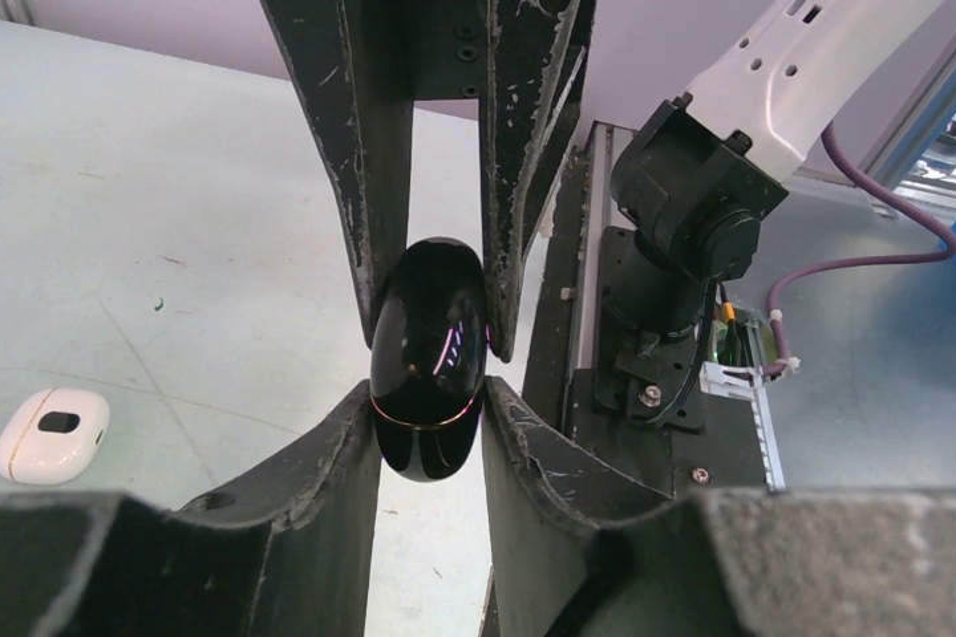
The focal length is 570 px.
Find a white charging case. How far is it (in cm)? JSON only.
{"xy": [53, 431], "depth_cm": 28.7}
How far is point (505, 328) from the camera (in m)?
0.13
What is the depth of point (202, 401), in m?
0.34
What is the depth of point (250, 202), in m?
0.48
